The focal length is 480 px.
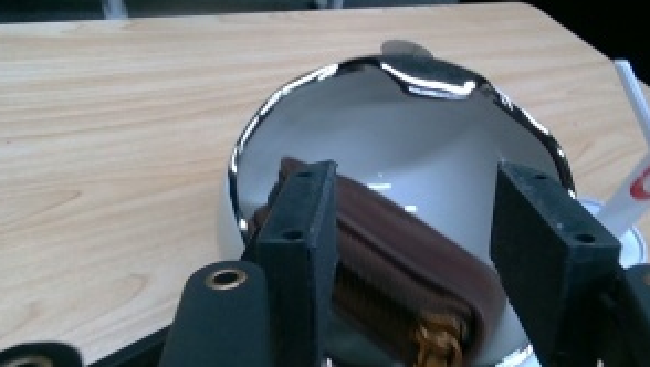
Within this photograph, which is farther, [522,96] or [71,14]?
[71,14]

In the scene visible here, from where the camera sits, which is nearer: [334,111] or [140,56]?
[334,111]

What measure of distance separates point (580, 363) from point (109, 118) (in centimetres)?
29.4

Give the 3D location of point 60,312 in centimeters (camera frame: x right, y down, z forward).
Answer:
(-11.1, 5.5, 21.4)

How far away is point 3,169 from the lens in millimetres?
263

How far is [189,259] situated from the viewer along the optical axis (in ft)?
0.792

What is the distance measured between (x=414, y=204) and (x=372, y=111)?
0.051m

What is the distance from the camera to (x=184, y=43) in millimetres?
375

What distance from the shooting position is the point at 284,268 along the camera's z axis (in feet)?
0.235

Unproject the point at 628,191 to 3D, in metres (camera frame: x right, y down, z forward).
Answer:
(0.166, 0.004, 0.247)

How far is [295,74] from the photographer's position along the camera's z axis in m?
0.373

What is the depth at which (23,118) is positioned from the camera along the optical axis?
292 mm

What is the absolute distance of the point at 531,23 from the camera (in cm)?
53.5

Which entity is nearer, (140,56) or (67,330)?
(67,330)

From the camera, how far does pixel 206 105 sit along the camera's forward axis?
328mm

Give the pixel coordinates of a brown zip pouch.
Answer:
(399, 275)

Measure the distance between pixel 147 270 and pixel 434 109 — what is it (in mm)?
153

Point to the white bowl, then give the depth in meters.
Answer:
[266, 118], 0.174 meters

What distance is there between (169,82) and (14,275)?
6.38 inches
